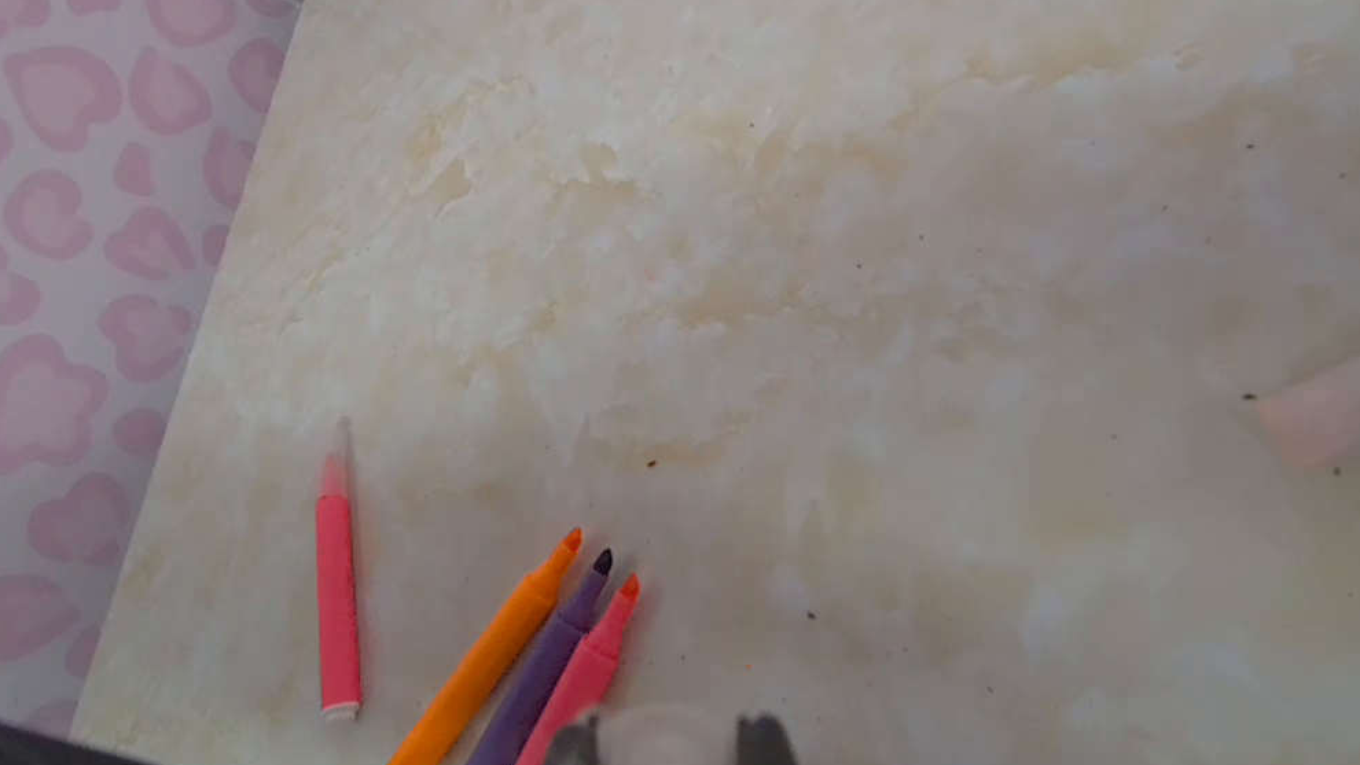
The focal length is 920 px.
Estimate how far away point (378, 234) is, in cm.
52.8
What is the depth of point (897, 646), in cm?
26.0
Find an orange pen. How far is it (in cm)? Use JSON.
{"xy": [533, 599], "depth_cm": 34.2}
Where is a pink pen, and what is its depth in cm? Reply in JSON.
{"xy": [341, 668], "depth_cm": 40.0}
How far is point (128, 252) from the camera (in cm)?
69.7
